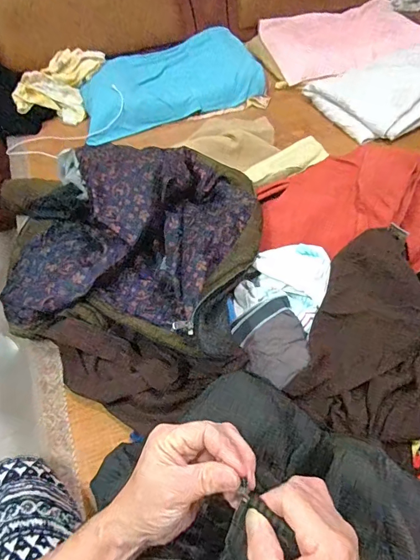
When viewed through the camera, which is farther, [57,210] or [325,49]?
[325,49]

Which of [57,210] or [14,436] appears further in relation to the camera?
[14,436]

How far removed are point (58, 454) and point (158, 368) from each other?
0.728ft

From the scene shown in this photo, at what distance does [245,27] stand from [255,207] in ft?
3.989

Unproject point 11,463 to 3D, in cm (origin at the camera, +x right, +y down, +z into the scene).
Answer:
(-30.9, 28.5, 60.1)

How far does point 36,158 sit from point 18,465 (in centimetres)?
97.7

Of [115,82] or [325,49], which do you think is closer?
[115,82]

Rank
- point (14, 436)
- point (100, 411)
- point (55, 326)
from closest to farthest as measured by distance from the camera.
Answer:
point (100, 411) < point (55, 326) < point (14, 436)

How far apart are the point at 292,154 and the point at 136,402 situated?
0.739 meters

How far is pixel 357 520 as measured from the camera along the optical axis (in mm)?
370

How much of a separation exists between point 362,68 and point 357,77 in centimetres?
10.7

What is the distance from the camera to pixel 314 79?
1.438 m

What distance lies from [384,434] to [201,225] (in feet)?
1.584

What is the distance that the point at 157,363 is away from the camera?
694mm

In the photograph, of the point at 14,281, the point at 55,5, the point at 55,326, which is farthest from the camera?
the point at 55,5

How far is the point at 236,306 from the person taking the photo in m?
0.757

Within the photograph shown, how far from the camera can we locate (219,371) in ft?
2.078

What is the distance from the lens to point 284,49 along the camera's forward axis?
1.552 m

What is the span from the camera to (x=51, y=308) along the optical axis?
78.2cm

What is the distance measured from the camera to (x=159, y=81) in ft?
4.475

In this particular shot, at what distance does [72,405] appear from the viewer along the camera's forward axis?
0.716m

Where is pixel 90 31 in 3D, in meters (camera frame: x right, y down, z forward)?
(-0.489, -1.013, 1.587)

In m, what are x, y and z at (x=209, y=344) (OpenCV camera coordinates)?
(0.000, 0.094, 0.570)
